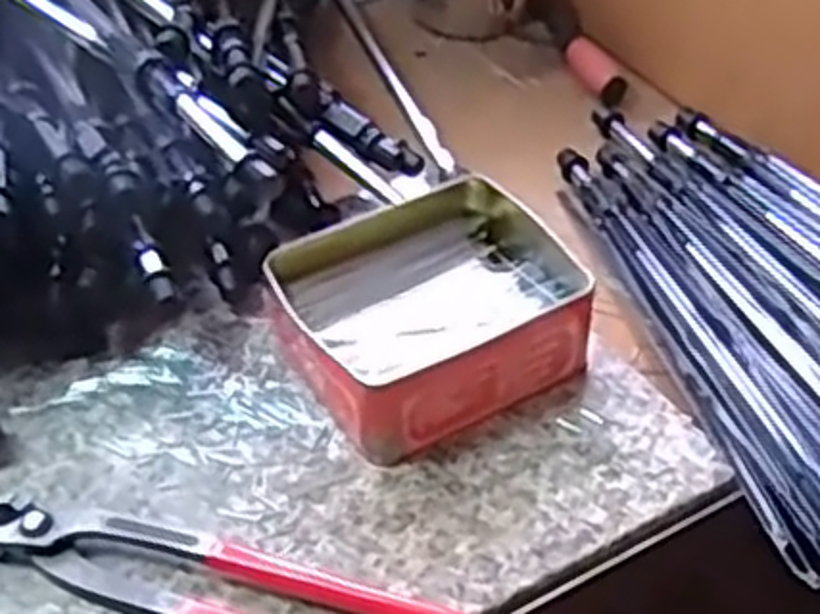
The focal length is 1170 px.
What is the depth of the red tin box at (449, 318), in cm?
53.0
